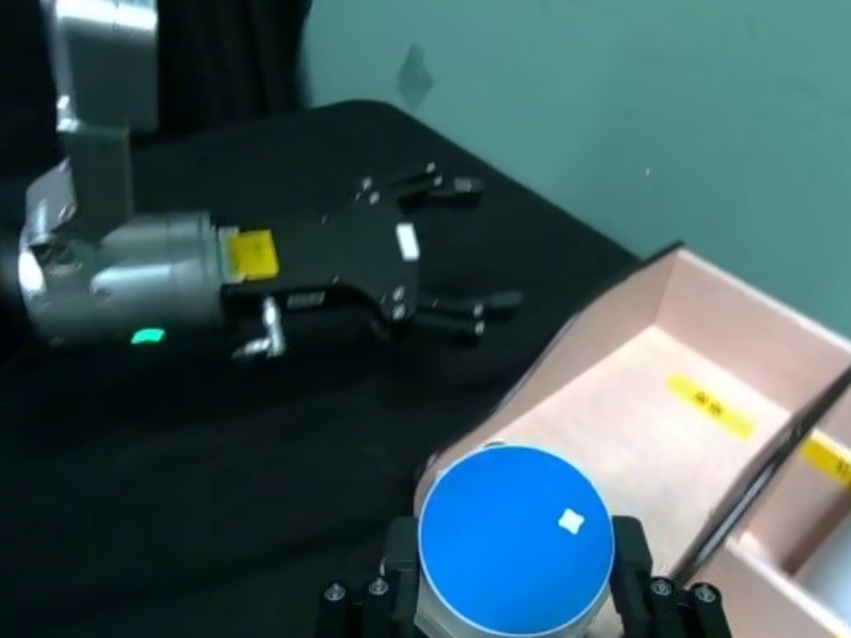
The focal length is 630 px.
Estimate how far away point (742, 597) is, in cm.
25.6
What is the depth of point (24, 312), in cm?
25.4
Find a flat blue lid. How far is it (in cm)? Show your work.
Pixel: (516, 541)
Edge pixels: (419, 540), (613, 540)
Span in pixels = 613 - 419 = 194 px
Physical span ≈ 4.6 cm
Depth = focal length * physical span / span in pixels = 630 * 4.6 / 194 = 14.9 cm
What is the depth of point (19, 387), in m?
0.408
